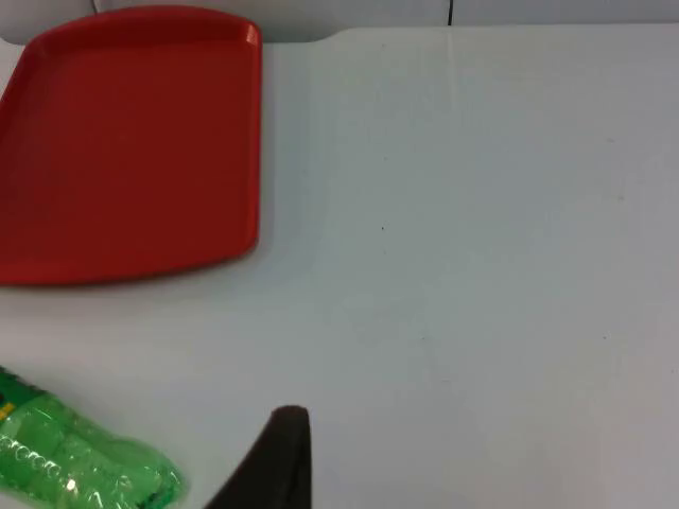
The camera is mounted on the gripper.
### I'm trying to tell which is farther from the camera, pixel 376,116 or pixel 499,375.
pixel 376,116

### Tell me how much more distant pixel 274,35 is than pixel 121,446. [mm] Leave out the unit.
363

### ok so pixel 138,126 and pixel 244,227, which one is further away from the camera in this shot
pixel 138,126

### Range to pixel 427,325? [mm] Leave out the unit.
466

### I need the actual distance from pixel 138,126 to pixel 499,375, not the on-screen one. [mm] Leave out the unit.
412

